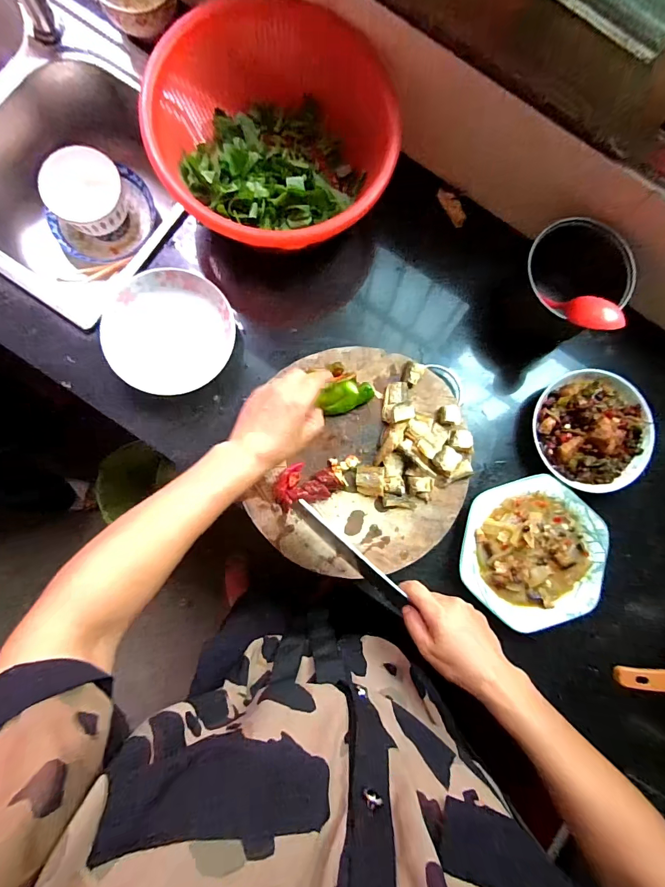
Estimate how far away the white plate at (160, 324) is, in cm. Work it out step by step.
Edges: (99, 331), (237, 331)
Real size ≈ 18.8 cm
Size in pixels = 237 - 99 = 138 px
Focal length ≈ 390 px
Depth = focal length × real size / size in pixels = 390 × 18.8 / 138 = 53.1 cm
